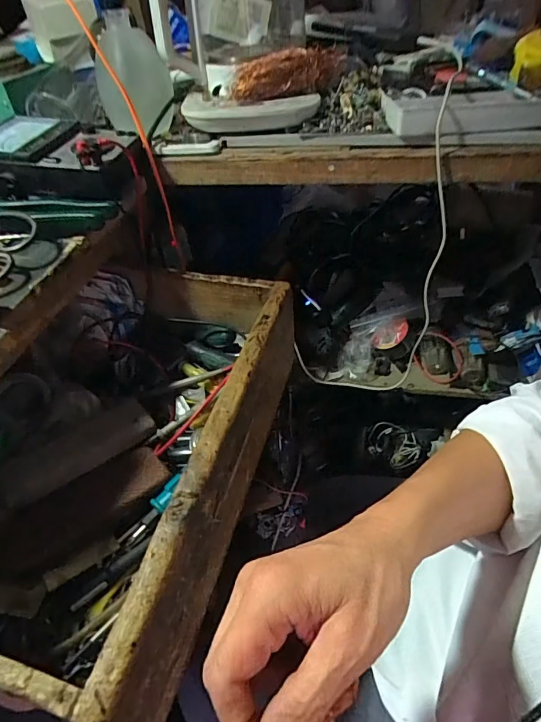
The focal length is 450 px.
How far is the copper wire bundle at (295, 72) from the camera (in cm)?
55.4
